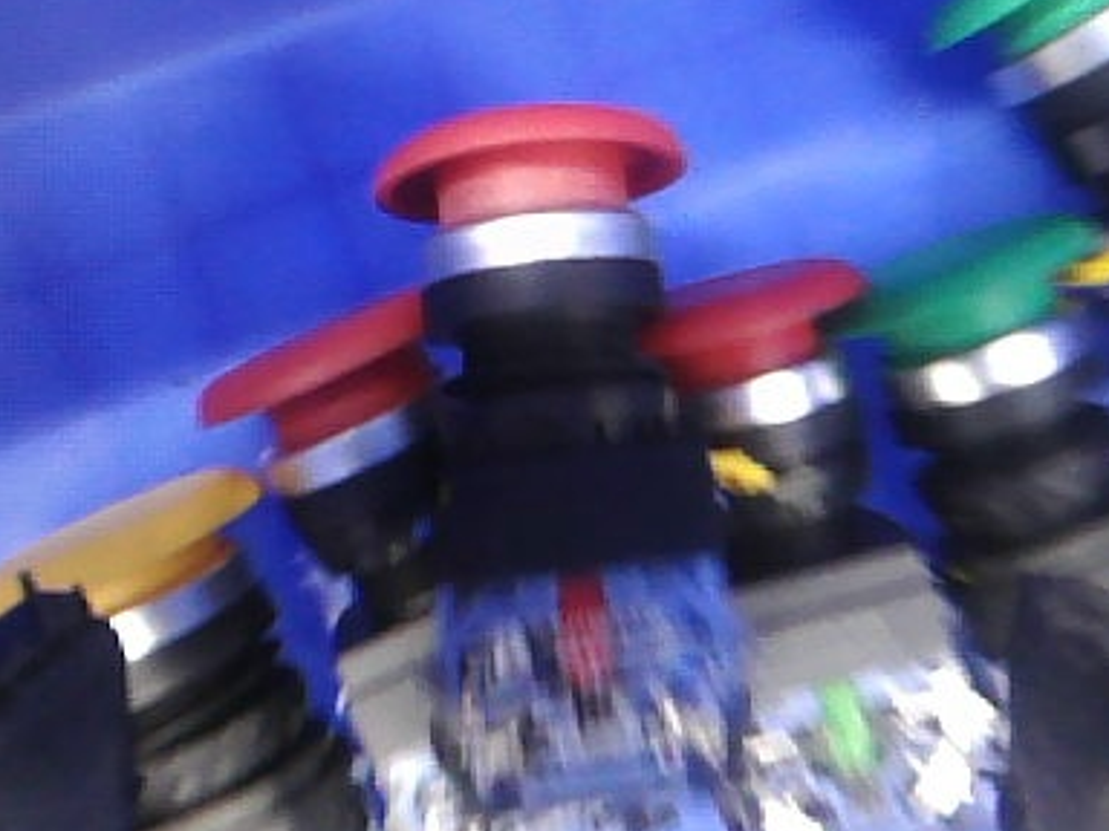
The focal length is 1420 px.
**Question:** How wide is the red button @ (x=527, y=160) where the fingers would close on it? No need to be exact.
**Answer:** Close to 1 centimetre.

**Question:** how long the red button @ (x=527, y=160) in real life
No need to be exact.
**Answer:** Looks like 3 centimetres.

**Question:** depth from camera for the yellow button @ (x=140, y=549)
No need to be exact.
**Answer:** Looks like 17 centimetres.

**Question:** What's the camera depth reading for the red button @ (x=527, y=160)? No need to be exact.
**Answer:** The red button @ (x=527, y=160) sits about 16 centimetres away.

